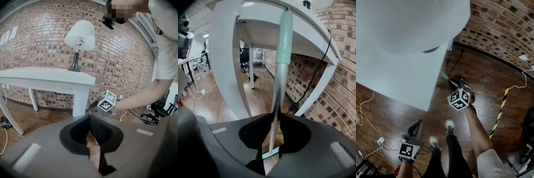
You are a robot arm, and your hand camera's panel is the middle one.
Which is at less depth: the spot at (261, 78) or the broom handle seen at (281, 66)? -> The nearer one is the broom handle seen at (281, 66).
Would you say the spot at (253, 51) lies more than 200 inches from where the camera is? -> no
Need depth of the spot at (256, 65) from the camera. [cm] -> Somewhere near 232.8 centimeters.
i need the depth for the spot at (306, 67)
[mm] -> The camera is 423 millimeters from the spot at (306, 67).
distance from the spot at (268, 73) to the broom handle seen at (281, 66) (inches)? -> Around 64.6 inches, point to point.
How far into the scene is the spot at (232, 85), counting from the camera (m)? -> About 0.111 meters from the camera.
